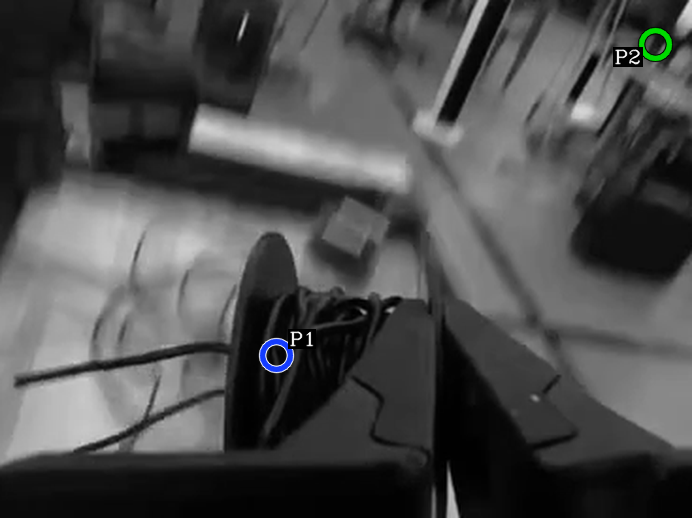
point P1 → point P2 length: 3.84 metres
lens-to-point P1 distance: 0.12 metres
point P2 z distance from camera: 3.29 metres
